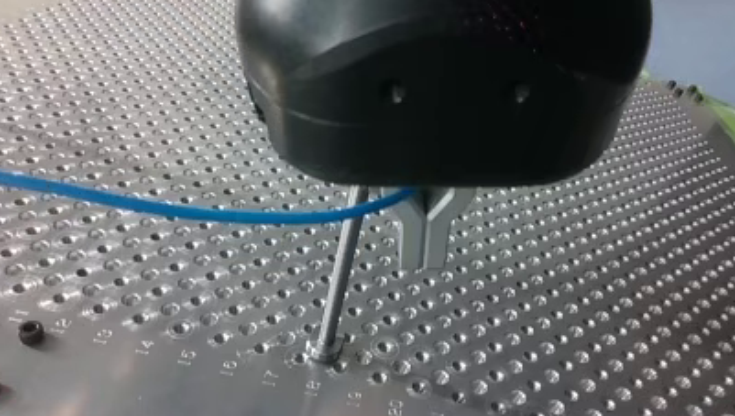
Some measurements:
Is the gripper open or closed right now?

The gripper looks closed, with its two grey fingers together at the tips.

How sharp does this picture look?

The picture is a little soft and grainy, though the main things in it are still easy to make out.

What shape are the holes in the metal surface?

The holes in the metal surface are round.

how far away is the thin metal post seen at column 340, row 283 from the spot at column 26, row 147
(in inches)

The actual distance between the spot at column 26, row 147 and the thin metal post seen at column 340, row 283 is close to 9.9 inches.

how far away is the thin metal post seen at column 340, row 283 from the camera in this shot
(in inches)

The thin metal post seen at column 340, row 283 lies at roughly 9.9 inches from the camera.

